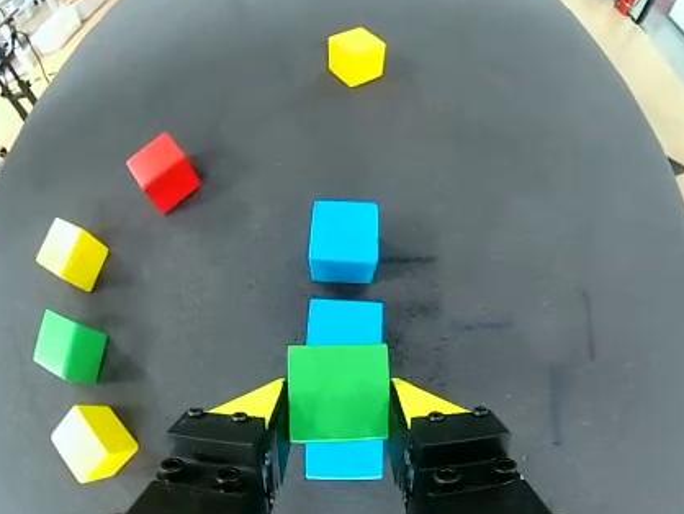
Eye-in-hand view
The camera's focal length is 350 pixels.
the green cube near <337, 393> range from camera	9.6 cm
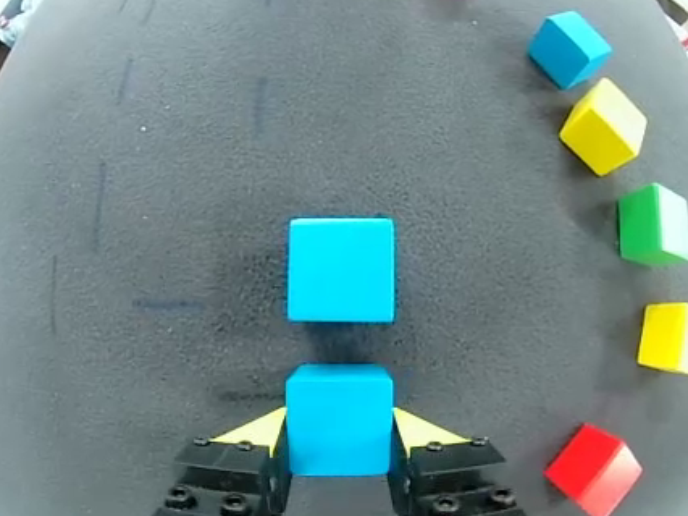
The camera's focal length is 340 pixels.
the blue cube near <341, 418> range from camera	9.0 cm
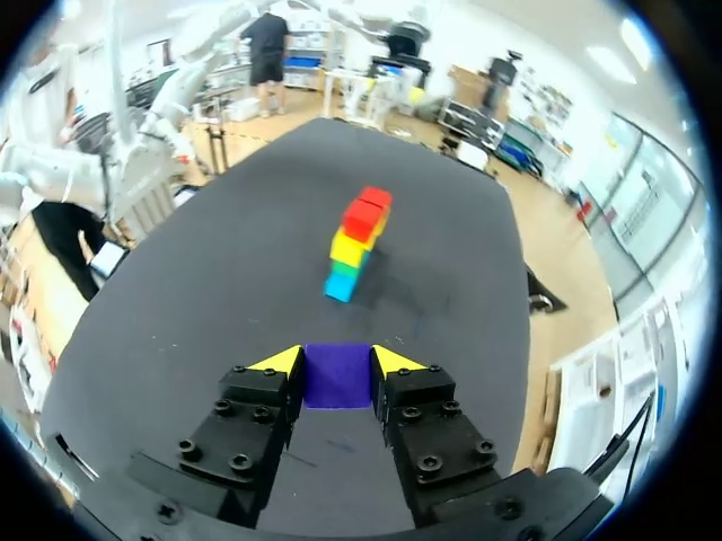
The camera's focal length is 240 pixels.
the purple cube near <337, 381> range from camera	10.1 cm
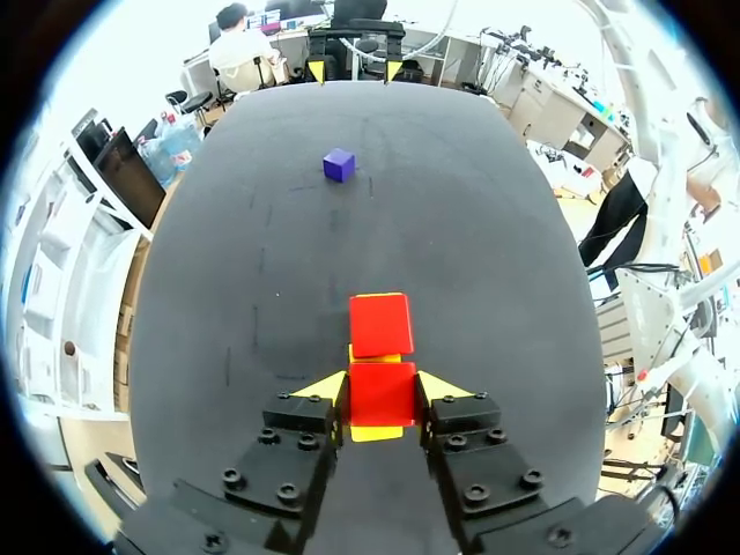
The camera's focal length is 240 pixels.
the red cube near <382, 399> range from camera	10.0 cm
